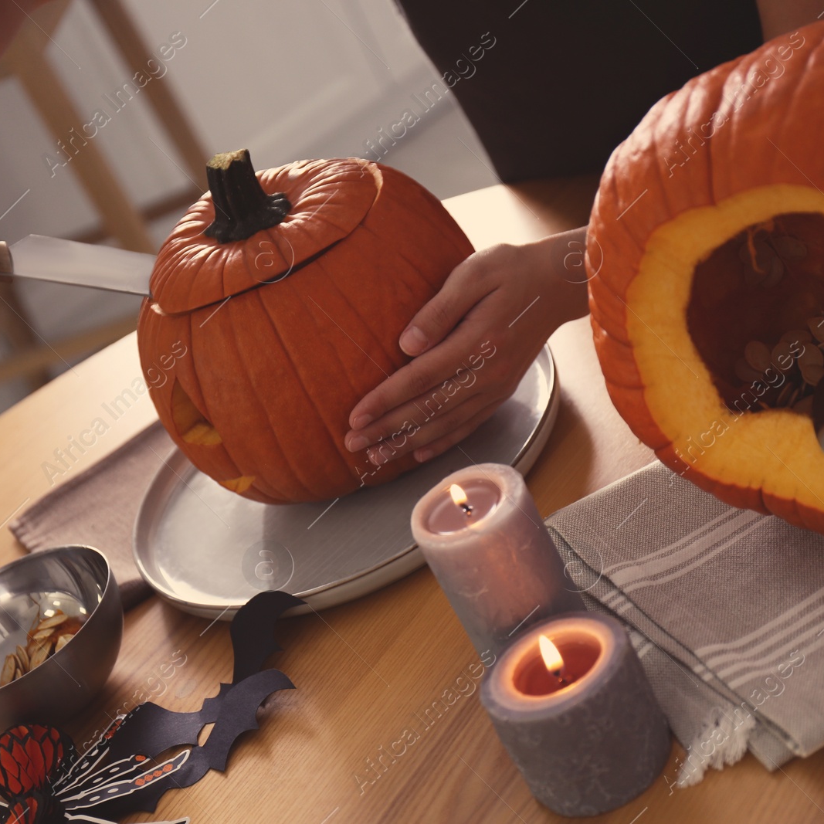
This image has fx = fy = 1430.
- closer to viewer the white plate vs the gray pillar candle at 492,555: the gray pillar candle
- measured distance the metal bowl at 6,628 to the carved pumpkin at 289,319: 11 inches
- camera depth of the carved pumpkin at 289,319: 34 inches
